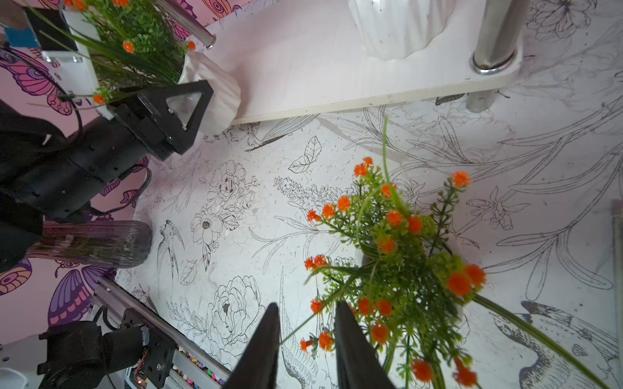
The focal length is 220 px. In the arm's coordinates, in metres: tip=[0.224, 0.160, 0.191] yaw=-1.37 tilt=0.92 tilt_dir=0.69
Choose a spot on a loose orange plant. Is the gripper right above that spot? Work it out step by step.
Loose orange plant: pixel (401, 269)
Going straight down, the gripper lands at: (392, 288)
Gap right in the picture: about 0.032 m
Gap up in the picture: about 0.018 m
Picture right, in the arm's axes = (cos(yaw), sin(yaw)) = (cos(-1.37), sin(-1.37)) = (0.199, -0.980)
Picture up, in the arm's axes = (-sin(yaw), cos(yaw)) = (0.980, 0.199)
Move = gap right * picture right + gap up * picture up = 0.032 * (0.199, -0.980) + 0.018 * (0.980, 0.199) = (0.024, -0.028) m
Goal = tip + move = (0.224, 0.160) + (0.024, -0.028) = (0.248, 0.132) m
Distance to move = sqrt(0.024^2 + (-0.028)^2) = 0.037 m
Lined up (within 0.02 m)? 0.037 >= 0.02, so no
